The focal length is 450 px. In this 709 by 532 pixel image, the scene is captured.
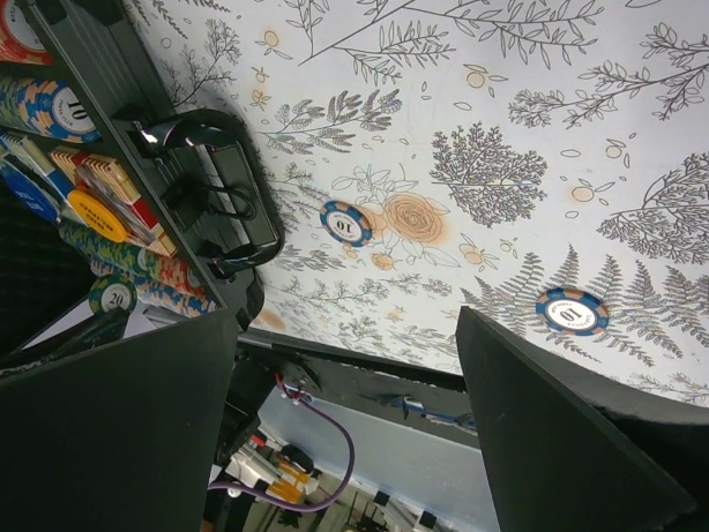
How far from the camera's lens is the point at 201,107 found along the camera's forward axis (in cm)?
27.5

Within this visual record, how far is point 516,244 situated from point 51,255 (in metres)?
0.478

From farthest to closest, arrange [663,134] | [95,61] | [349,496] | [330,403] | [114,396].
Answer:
1. [349,496]
2. [330,403]
3. [95,61]
4. [663,134]
5. [114,396]

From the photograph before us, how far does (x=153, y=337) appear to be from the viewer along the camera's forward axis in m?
0.099

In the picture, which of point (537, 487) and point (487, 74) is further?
point (487, 74)

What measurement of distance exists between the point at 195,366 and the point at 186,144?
0.705 ft

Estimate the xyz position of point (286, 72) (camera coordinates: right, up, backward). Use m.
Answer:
(-0.036, 0.104, -0.241)

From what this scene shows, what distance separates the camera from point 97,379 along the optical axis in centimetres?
7.3

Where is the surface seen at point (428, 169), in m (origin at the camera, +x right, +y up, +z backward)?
(0.040, 0.052, -0.243)

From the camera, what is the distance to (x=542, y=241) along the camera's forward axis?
0.240 m

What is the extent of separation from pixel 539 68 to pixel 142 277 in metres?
0.397

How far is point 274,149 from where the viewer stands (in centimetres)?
29.3

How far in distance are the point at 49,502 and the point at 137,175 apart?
274 millimetres

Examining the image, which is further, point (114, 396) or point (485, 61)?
point (485, 61)

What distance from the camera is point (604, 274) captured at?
0.236 meters

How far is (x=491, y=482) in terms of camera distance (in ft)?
0.374

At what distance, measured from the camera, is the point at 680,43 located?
0.490 ft

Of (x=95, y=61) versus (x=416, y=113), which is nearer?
(x=416, y=113)

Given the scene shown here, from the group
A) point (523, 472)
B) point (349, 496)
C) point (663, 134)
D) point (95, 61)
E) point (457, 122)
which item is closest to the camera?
point (523, 472)

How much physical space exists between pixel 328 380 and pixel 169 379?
0.491m

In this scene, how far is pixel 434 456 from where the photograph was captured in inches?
22.88

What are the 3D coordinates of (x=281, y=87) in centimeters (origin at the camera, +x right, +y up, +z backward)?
(-4.1, 9.9, -25.0)

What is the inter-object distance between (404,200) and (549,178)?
8.4 cm
